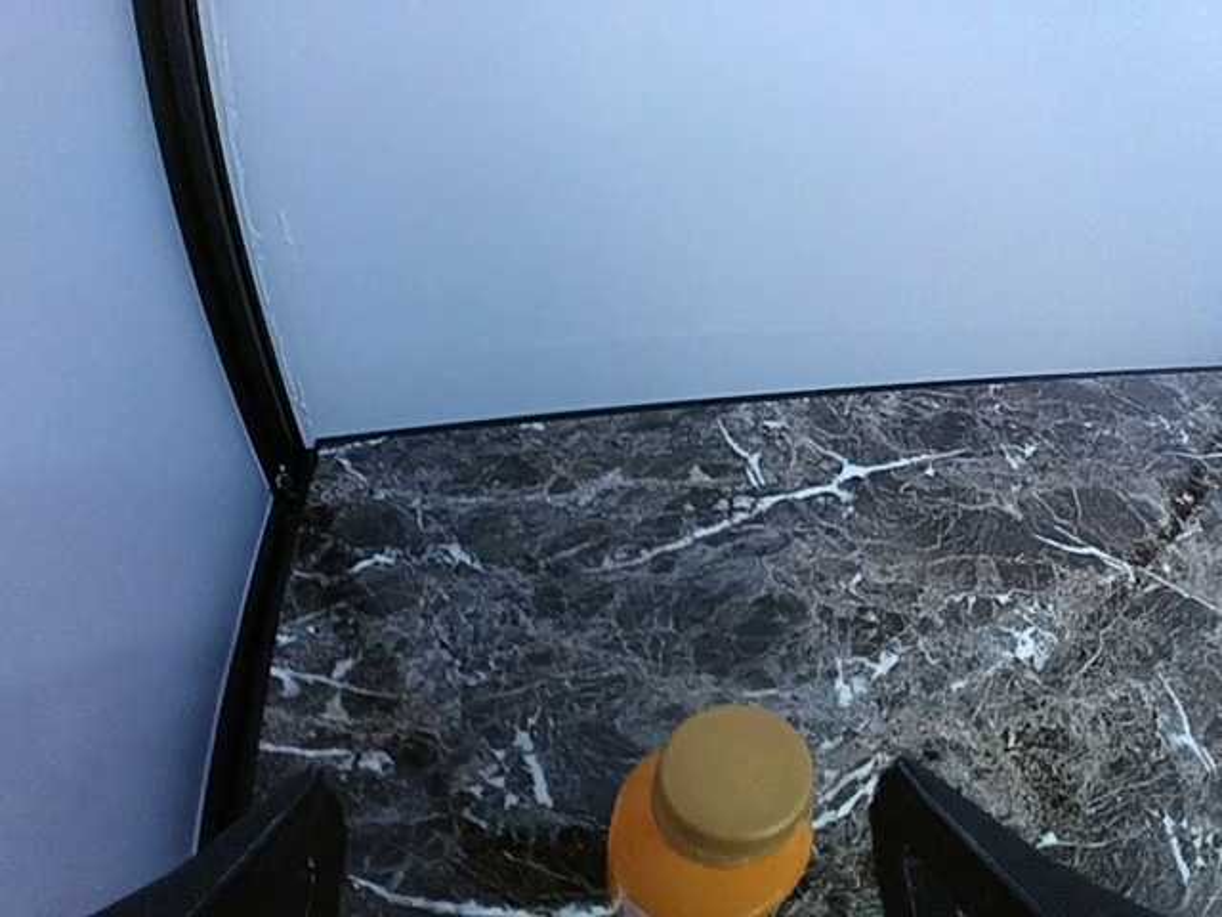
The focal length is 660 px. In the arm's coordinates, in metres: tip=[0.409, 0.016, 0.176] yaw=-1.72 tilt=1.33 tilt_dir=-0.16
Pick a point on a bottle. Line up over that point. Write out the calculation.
Bottle: pixel (711, 839)
Going straight down, the gripper lands: below the image
Error right in the image ≈ 0.024 m
Error up in the image ≈ 0.012 m
Image right, in the arm's axes = (cos(yaw), sin(yaw)) = (cos(-1.72), sin(-1.72)) = (-0.149, -0.989)
Image up, in the arm's axes = (-sin(yaw), cos(yaw)) = (0.989, -0.149)
Move = error right × image right + error up × image up = 0.024 × (-0.149, -0.989) + 0.012 × (0.989, -0.149) = (0.008, -0.026) m
Target = tip + move = (0.409, 0.016) + (0.008, -0.026) = (0.417, -0.010) m
Distance to move = √(0.008² + (-0.026)²) = 0.027 m
Already lined up (within 0.02 m)? 0.027 ≥ 0.02, so no
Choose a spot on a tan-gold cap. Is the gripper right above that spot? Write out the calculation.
Tan-gold cap: pixel (736, 768)
Going straight down, the gripper lands: below the image
Error right in the image ≈ 0.031 m
Error up in the image ≈ 0.028 m
Image right, in the arm's axes = (cos(yaw), sin(yaw)) = (cos(-1.72), sin(-1.72)) = (-0.149, -0.989)
Image up, in the arm's axes = (-sin(yaw), cos(yaw)) = (0.989, -0.149)
Move = error right × image right + error up × image up = 0.031 × (-0.149, -0.989) + 0.028 × (0.989, -0.149) = (0.023, -0.035) m
Target = tip + move = (0.409, 0.016) + (0.023, -0.035) = (0.432, -0.019) m
Distance to move = √(0.023² + (-0.035)²) = 0.042 m
Lined up (within 0.02 m)? 0.042 ≥ 0.02, so no
